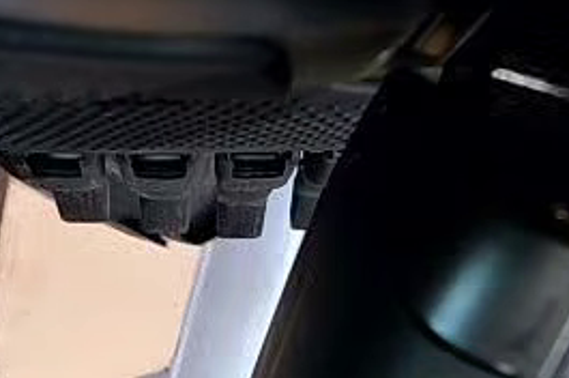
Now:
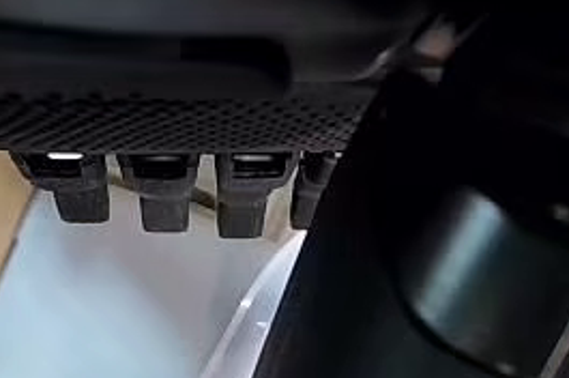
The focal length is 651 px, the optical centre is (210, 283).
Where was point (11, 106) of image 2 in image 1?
on the gripper
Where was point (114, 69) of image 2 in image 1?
on the gripper
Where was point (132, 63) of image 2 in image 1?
on the gripper
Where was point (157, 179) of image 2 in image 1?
on the gripper
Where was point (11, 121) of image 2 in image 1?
on the gripper
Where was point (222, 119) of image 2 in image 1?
on the gripper
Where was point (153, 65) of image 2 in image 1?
on the gripper
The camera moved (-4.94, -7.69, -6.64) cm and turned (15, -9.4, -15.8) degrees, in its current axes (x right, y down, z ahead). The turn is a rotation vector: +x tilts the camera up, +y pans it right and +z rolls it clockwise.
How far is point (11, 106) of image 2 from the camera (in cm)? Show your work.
Match in image 1: it moves with the camera, so can't triangulate
Depth by eye: about 8.3 cm
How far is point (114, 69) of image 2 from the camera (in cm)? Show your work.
Match in image 1: it moves with the camera, so can't triangulate
Depth by eye: about 6.1 cm
